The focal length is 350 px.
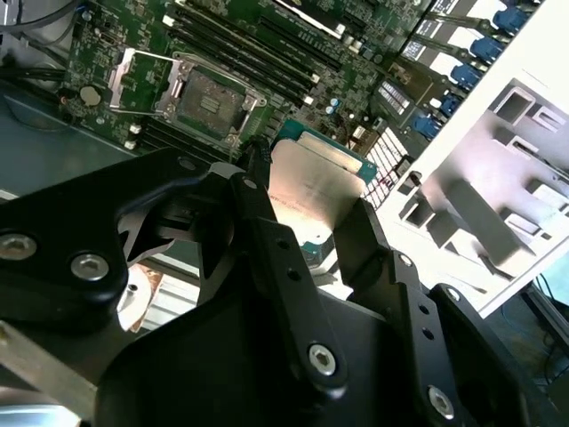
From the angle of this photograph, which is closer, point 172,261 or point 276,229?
point 276,229

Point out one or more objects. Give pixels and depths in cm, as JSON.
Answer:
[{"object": "open black socket", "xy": [204, 99], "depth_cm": 36.7}, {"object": "cpu", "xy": [316, 182], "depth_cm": 15.1}]

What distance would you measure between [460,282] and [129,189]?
21.73 inches

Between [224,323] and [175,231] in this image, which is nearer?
[224,323]

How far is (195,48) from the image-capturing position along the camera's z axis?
1.119 ft

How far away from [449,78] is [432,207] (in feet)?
0.65

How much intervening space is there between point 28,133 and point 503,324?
2.06 m

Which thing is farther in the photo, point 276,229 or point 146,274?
point 146,274

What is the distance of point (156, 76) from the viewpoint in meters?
0.36

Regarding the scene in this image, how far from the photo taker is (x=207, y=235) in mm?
112

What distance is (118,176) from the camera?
0.295 feet

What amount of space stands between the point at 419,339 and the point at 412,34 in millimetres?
333

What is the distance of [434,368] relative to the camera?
0.08 metres

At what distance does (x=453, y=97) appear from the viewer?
25.2 centimetres

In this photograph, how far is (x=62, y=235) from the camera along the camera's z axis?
68mm

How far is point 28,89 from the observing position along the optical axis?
14.94 inches

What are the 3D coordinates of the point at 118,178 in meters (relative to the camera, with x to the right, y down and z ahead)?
(-0.042, -0.008, 0.089)

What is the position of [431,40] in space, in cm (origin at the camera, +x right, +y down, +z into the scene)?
(12.3, -14.2, 29.0)
